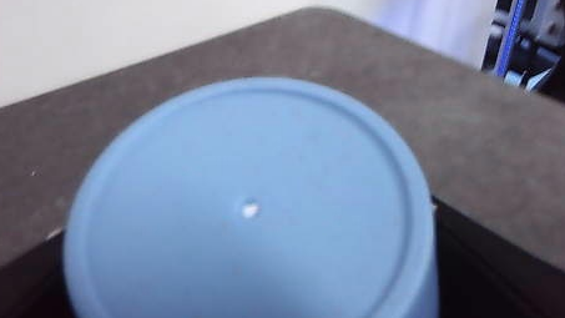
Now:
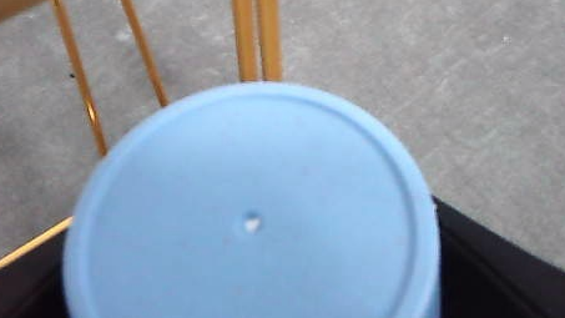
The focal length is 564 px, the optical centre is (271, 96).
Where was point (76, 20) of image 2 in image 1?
hidden
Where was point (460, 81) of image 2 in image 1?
hidden
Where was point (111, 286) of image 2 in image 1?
moved
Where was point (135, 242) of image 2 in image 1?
moved
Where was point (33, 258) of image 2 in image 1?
on the gripper
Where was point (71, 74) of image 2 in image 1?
hidden
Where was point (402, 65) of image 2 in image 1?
hidden
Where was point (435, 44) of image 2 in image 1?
hidden
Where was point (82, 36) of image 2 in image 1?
hidden
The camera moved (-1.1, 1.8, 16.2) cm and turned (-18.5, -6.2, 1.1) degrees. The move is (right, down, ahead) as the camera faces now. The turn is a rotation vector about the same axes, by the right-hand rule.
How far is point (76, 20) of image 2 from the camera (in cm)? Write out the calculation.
In image 1: hidden, so can't triangulate
Depth by eye: about 34.9 cm
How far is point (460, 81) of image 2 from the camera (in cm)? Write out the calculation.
In image 1: hidden, so can't triangulate
Depth by eye: about 30.0 cm
